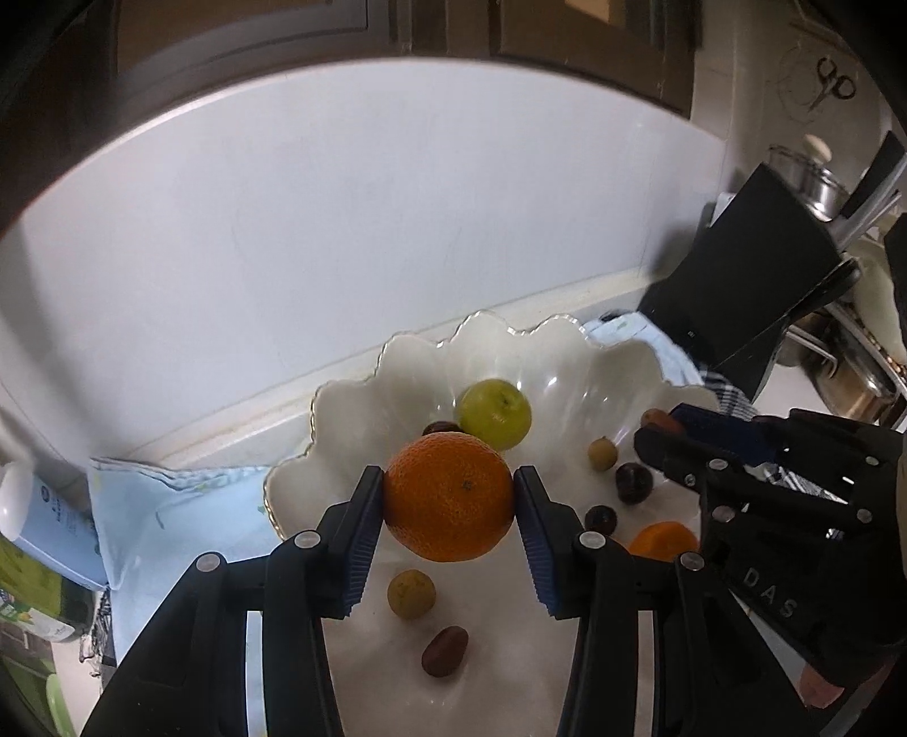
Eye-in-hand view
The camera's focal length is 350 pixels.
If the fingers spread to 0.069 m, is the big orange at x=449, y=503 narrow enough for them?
Yep

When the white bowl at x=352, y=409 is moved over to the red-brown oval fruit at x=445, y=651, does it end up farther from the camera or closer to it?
Closer

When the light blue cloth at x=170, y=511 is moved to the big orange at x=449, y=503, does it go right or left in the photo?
Right

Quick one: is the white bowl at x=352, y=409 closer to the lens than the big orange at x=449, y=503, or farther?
Farther

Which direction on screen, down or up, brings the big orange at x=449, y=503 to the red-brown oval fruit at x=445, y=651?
Down

